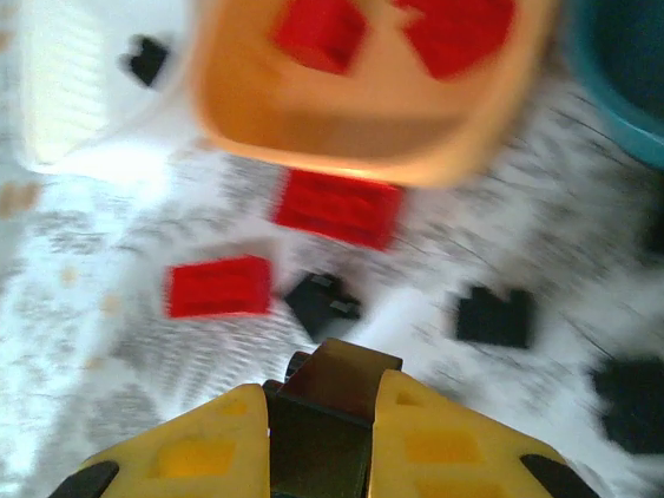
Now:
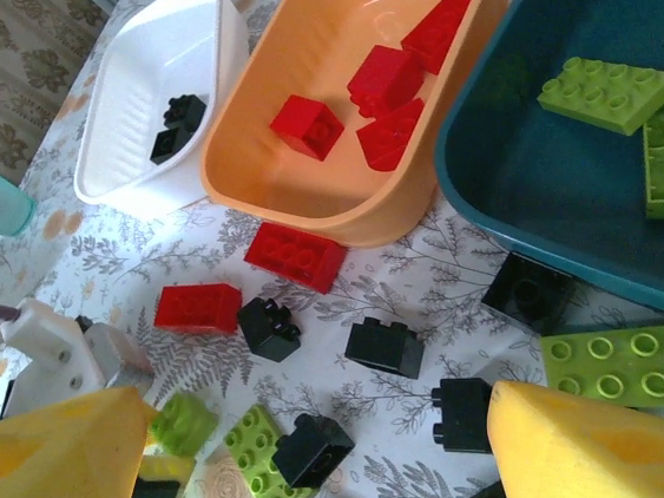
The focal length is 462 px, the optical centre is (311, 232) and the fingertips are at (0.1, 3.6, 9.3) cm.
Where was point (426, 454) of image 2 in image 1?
[566, 444]
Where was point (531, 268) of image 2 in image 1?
out of view
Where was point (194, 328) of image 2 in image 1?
[220, 315]
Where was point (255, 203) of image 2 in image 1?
[271, 145]
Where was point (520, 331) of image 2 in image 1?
out of view
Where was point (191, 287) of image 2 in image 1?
[208, 265]
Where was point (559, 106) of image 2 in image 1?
out of view
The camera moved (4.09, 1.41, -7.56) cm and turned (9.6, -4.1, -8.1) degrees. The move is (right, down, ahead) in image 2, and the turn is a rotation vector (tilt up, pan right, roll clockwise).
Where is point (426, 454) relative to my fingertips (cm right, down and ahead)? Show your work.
In image 1: (566, 444)
Lens distortion: small
Without the rotation = (566, 444) rotated by (-9.6, 4.1, 8.1) degrees = (598, 603)
Shift in x = 598 - 426 = 172 px
Pixels from centre = 598 - 311 = 287 px
Depth = (focal length * move right - pixels from centre * move ahead) / shift = (462 * 4.09 - 287 * (-7.56)) / 172 = (1889.58 - (-2169.72)) / 172 = 4059.3 / 172 = 23.6 cm
Right of the camera ~ 5.9 cm
Down from the camera ~ 11.5 cm
From the fingertips = (right, down, depth) - fingertips = (5.9, 11.5, 23.6) - (0.1, 3.6, 9.3) = (5.8, 7.9, 14.3) cm
Between the fingers? no
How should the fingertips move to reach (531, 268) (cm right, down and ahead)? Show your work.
In image 1: out of view, so can't triangulate
Depth by eye ~ 22.3 cm
Right of the camera = (x - centre x) * depth / focal length = (531 - 311) * 22.3 / 462 = 10.6 cm
Down from the camera = (y - centre y) * depth / focal length = (268 - 232) * 22.3 / 462 = 1.7 cm
From the fingertips = (right, down, depth) - fingertips = (10.6, 1.7, 22.3) - (0.1, 3.6, 9.3) = (10.5, -1.9, 13.0) cm
Between the fingers? no
